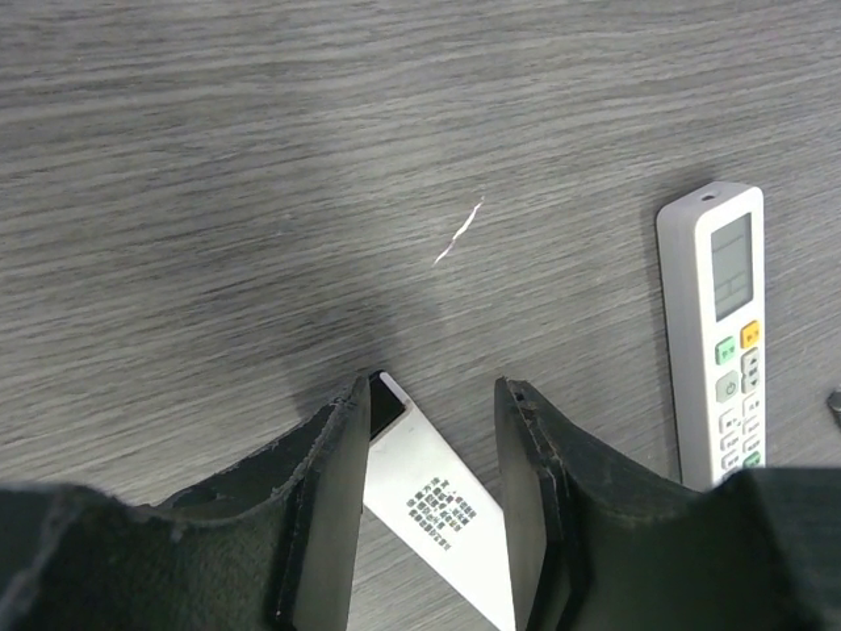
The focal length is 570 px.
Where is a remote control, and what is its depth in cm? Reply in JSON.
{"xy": [708, 224], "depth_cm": 19.6}
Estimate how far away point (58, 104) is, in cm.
11.9
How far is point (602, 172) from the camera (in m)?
0.19
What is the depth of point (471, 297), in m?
0.18
